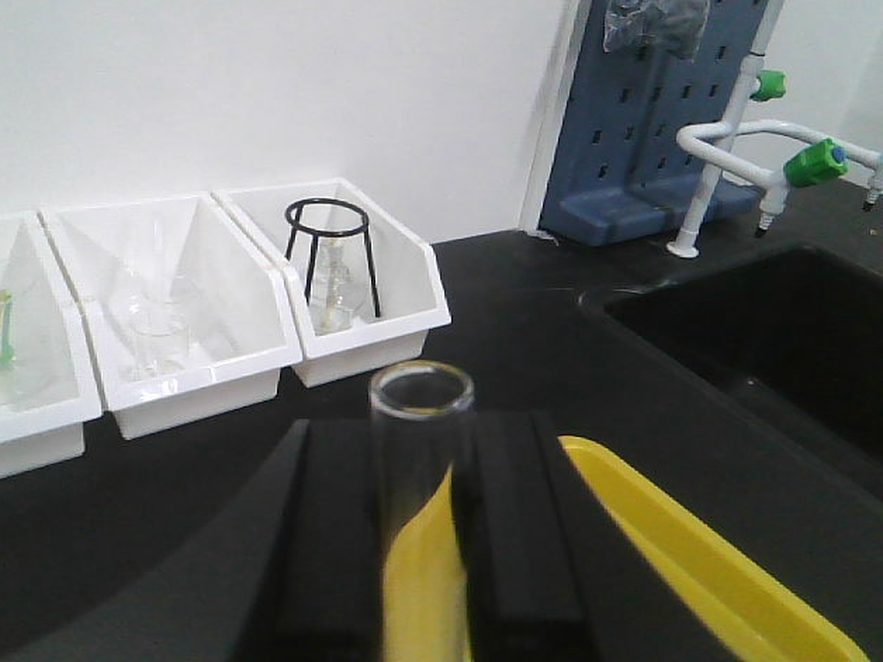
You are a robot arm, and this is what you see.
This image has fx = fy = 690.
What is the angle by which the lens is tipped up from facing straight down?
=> 57 degrees
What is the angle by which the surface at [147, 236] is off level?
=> 85 degrees
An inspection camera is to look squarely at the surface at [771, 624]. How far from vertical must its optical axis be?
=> 72 degrees
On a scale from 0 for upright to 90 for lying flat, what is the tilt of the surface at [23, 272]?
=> 31 degrees
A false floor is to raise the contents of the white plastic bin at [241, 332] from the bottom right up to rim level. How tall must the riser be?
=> 11.2 centimeters
